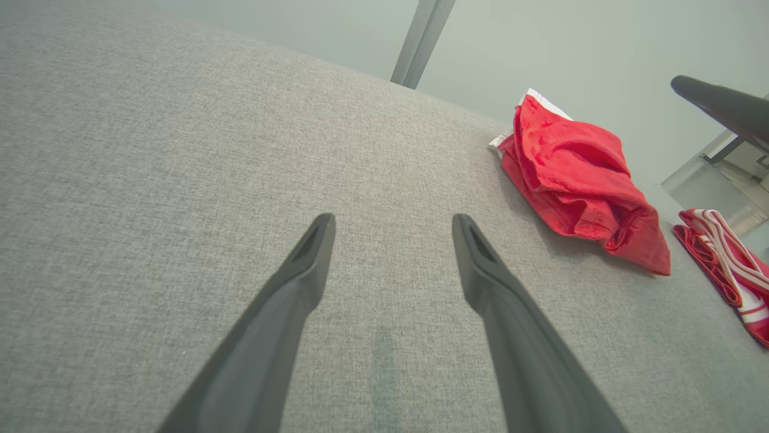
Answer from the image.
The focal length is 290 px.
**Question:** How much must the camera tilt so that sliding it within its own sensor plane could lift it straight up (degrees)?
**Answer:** ~47 deg.

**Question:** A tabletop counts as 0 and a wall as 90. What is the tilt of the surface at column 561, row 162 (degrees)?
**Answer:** ~9 deg.

